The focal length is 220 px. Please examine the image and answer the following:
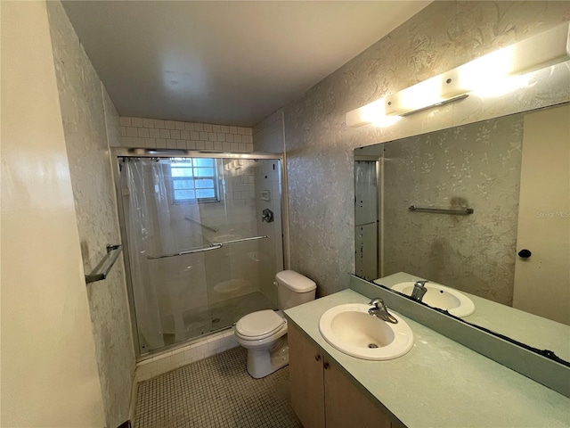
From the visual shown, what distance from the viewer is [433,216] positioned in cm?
112

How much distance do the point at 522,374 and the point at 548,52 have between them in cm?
108

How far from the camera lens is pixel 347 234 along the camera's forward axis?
1597mm

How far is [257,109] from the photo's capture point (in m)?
2.24

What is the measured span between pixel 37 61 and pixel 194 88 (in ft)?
4.56

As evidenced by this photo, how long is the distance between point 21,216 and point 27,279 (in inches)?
4.2

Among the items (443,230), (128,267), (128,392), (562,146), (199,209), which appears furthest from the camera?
(199,209)

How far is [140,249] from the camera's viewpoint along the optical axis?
1978mm

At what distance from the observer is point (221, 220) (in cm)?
259

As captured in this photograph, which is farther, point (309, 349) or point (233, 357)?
point (233, 357)

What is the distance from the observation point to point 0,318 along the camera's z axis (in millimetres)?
296

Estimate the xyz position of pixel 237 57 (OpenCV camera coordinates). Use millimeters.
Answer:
(-285, -934, 1337)

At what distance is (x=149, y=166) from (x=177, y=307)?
142cm

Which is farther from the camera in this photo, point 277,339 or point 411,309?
point 277,339

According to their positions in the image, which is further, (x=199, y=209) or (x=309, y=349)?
(x=199, y=209)

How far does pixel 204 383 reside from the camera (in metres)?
1.73

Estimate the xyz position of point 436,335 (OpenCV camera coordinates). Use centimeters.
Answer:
(70, 56, 103)

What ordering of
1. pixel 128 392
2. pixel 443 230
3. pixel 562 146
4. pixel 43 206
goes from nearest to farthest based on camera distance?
pixel 43 206 < pixel 562 146 < pixel 443 230 < pixel 128 392

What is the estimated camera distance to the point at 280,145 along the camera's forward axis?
7.66 feet

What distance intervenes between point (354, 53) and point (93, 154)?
5.29 ft

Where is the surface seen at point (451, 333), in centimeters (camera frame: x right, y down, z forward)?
(74, 53, 100)

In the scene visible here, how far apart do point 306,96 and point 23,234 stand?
1.89 m

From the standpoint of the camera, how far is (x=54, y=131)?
1.91ft
